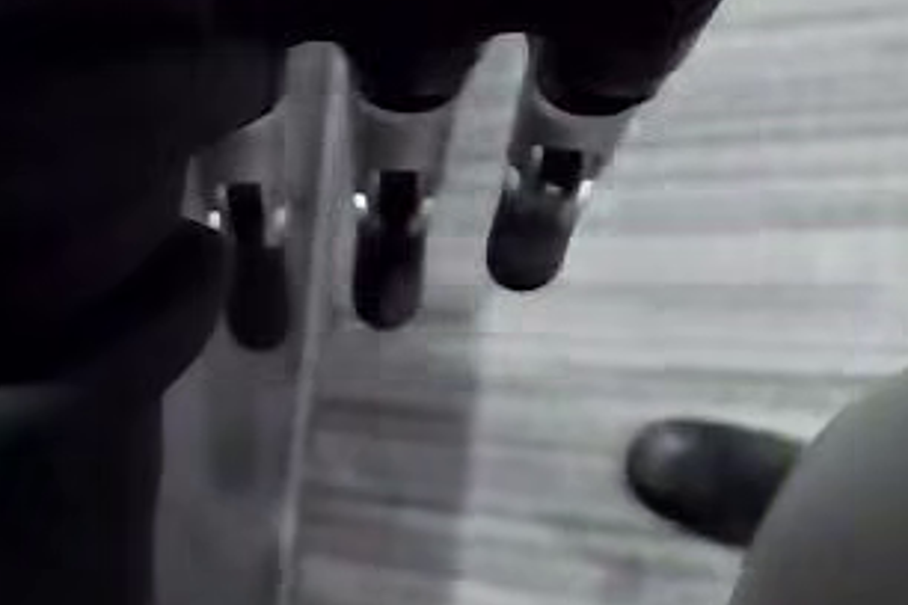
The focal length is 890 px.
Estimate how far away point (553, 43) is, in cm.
11.6
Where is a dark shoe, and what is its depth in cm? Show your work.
Position in the image: (713, 478)
Edges: (686, 530), (725, 424)
Apparent size = √((725 - 686)² + (530 - 424)²) = 113 px
True size ≈ 7.0 cm
Depth = focal length × true size / apparent size = 890 × 7.0 / 113 = 55.1 cm
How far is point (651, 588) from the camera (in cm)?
56.8
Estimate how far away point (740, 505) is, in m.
0.53
